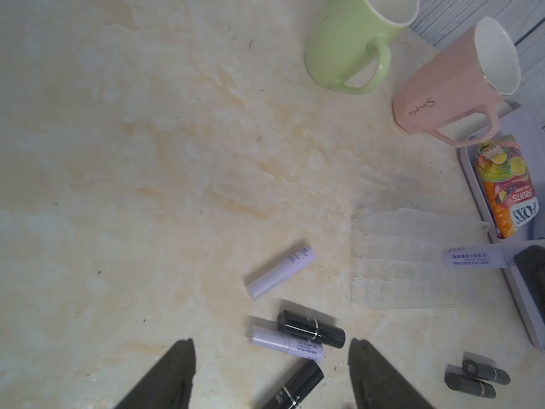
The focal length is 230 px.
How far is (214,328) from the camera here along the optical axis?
209 mm

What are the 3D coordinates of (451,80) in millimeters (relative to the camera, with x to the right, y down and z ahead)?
(192, -125, 261)

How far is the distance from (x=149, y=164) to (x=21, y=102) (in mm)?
101

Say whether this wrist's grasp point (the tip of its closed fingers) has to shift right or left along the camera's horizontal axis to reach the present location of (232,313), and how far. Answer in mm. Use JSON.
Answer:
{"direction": "left", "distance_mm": 37}

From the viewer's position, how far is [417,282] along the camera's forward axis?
1.031 feet

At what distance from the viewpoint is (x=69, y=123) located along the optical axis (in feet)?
0.629

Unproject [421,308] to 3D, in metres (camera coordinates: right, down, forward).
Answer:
(0.202, 0.133, 0.311)

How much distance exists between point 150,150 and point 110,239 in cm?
8.2

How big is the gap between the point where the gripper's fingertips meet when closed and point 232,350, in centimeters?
14.6

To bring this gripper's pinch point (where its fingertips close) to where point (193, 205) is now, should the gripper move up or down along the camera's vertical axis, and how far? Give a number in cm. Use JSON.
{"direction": "up", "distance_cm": 5.3}

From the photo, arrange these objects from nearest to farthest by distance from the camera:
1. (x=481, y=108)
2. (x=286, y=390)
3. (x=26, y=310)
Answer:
1. (x=26, y=310)
2. (x=286, y=390)
3. (x=481, y=108)

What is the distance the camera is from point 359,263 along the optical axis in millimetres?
283

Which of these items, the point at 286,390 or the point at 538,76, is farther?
the point at 538,76

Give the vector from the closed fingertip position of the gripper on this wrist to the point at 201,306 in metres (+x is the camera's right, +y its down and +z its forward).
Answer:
(-0.064, 0.034, 0.115)

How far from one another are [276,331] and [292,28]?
33.9 cm

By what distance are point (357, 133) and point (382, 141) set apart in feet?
0.142

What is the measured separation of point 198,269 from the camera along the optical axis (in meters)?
0.212

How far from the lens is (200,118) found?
0.777 feet

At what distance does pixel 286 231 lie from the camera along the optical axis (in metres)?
0.253

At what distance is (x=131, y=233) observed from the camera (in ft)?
0.641

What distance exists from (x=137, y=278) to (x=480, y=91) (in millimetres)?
378

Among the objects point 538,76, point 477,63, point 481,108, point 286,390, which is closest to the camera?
point 286,390

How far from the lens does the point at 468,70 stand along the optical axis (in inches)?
9.77

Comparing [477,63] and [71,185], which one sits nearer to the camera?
[71,185]

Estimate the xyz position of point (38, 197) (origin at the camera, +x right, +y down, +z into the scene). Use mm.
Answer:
(-185, -5, 175)

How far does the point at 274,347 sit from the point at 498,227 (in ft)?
1.287

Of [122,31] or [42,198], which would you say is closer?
[42,198]
